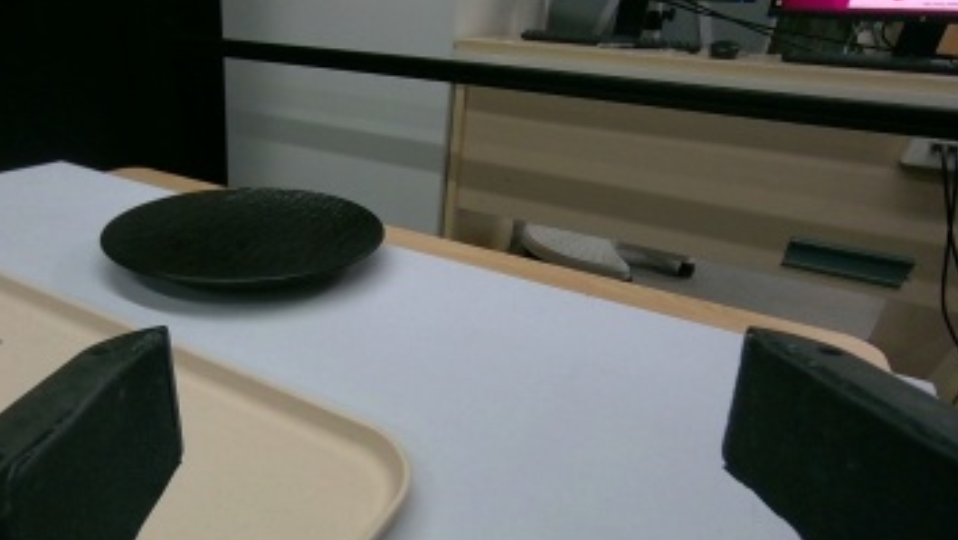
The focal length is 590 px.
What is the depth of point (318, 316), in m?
0.377
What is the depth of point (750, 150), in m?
1.199
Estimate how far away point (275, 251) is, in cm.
45.1
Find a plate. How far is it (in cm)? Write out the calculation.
Pixel: (240, 237)
Opposite edges: (101, 237), (381, 237)
Apparent size = 381 - 101 = 280 px
Actual size ~ 20.3 cm
Depth = focal length * actual size / apparent size = 590 * 20.3 / 280 = 42.8 cm
